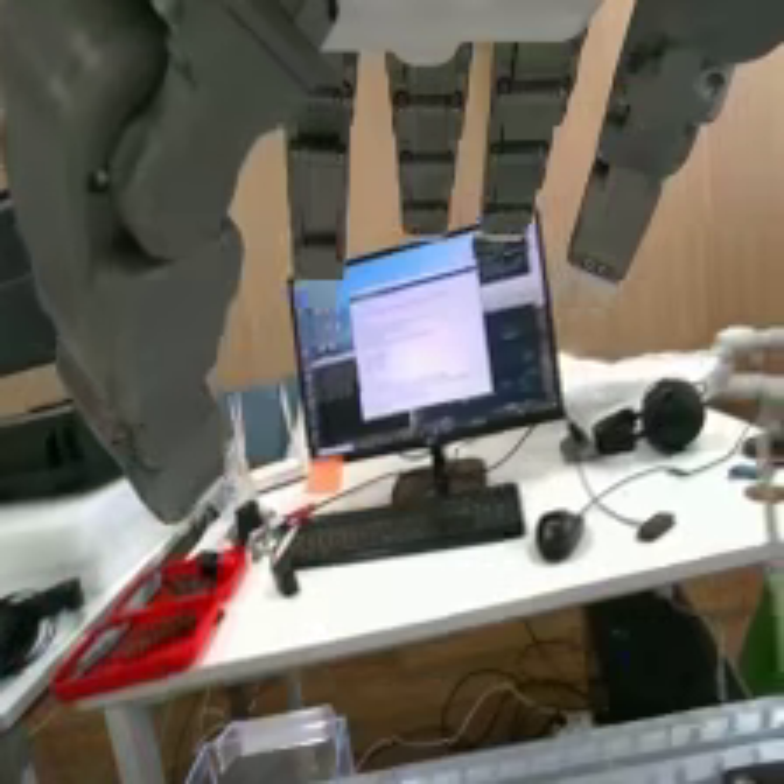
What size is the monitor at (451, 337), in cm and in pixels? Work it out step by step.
Real size ~ 53.2 cm
Edges: (299, 361), (552, 322)
Size in the image = sqrt((552 - 299)**2 + (361 - 322)**2) = 256 px
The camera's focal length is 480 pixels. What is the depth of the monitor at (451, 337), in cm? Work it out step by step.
Distance = focal length * real size / size in the image = 480 * 53.2 / 256 = 99.8 cm
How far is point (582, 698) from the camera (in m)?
1.496
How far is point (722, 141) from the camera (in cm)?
249.4
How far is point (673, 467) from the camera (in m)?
0.872
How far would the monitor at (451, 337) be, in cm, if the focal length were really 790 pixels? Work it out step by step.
Distance = focal length * real size / size in the image = 790 * 53.2 / 256 = 164.2 cm
